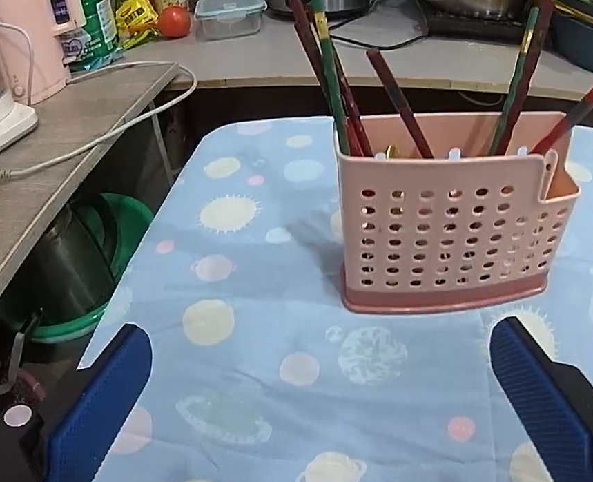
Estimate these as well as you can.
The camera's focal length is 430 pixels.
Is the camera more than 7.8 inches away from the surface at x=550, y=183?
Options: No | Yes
Yes
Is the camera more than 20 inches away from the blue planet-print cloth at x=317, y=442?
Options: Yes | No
No
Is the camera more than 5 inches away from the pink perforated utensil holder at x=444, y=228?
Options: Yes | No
Yes
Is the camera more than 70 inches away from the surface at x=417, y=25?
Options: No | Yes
No
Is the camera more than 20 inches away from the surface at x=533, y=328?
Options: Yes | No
No
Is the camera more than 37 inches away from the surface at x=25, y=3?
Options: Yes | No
No
